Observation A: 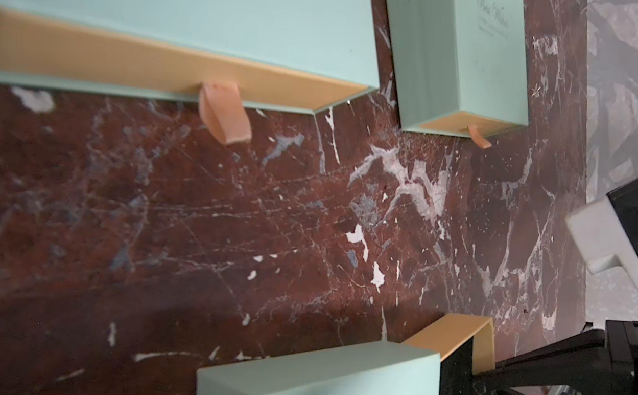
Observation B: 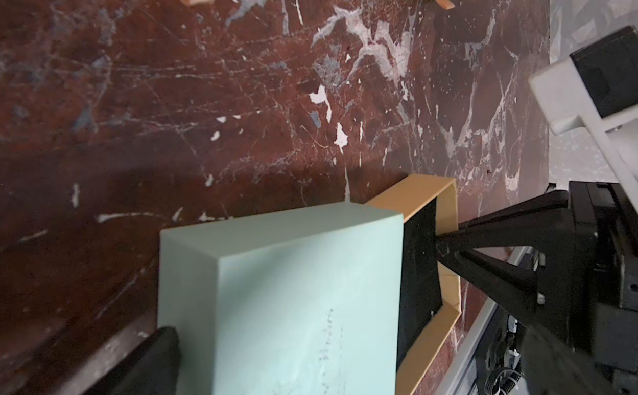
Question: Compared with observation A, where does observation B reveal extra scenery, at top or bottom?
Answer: Bottom

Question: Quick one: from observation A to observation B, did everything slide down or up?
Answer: Up

